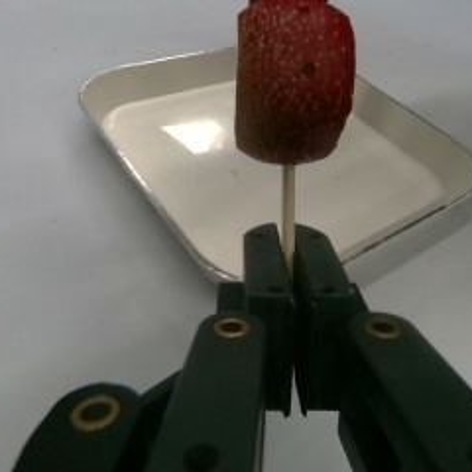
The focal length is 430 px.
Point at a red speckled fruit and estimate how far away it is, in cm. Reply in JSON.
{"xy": [297, 61], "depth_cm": 7.7}
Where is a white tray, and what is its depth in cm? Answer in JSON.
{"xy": [398, 172], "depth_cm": 21.5}
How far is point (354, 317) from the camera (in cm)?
7.3
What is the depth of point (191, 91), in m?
0.238
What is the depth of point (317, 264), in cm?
8.6
